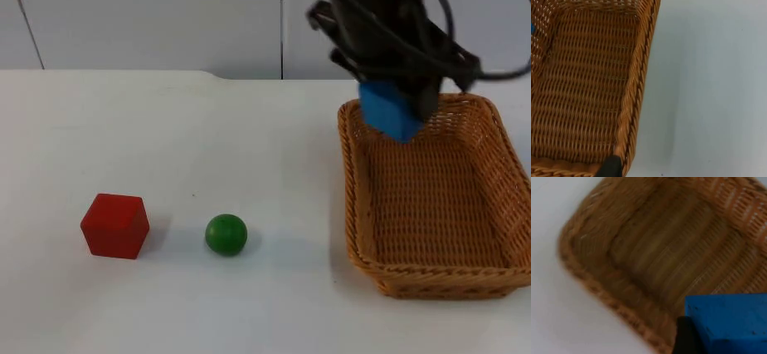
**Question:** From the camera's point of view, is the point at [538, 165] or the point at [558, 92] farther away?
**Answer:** the point at [558, 92]

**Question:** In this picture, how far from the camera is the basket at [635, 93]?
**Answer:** 351 mm

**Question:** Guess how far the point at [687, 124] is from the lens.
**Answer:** 401 mm

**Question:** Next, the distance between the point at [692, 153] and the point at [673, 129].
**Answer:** 40 mm

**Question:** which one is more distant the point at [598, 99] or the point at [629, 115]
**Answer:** the point at [598, 99]

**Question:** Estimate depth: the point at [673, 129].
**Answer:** 398 mm

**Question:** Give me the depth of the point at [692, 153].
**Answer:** 386 mm

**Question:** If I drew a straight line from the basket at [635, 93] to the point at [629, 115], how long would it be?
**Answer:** 29 mm

